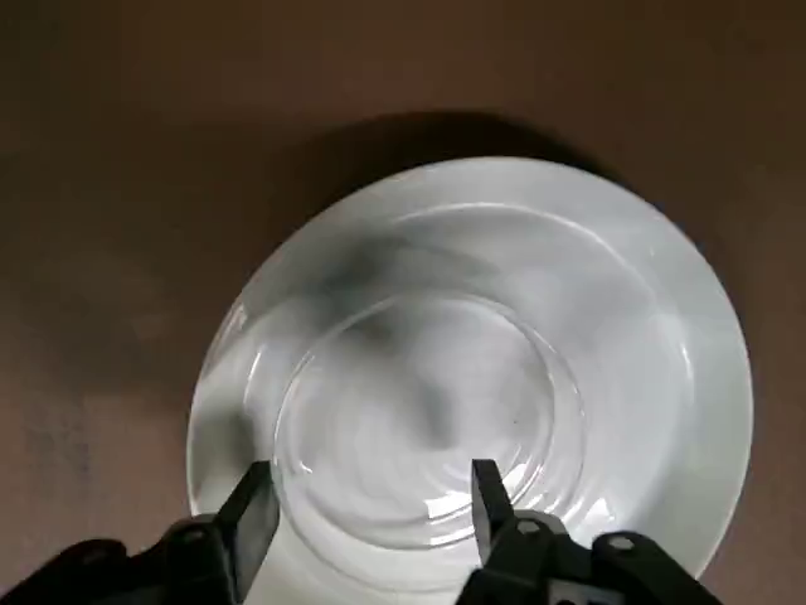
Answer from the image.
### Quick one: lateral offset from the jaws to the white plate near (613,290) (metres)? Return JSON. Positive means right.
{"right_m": 0.081}

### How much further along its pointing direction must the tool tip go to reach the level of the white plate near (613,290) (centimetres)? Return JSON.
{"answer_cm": 2.0}

